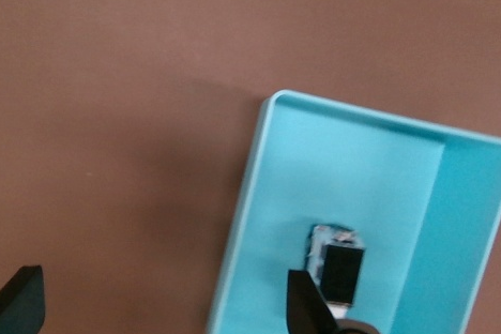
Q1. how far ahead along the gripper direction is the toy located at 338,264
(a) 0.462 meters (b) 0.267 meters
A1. b

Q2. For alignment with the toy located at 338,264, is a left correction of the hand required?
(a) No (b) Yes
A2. a

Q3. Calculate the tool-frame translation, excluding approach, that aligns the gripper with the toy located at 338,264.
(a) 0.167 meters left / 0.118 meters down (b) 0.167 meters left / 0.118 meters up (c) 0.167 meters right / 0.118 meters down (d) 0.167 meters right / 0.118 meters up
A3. c

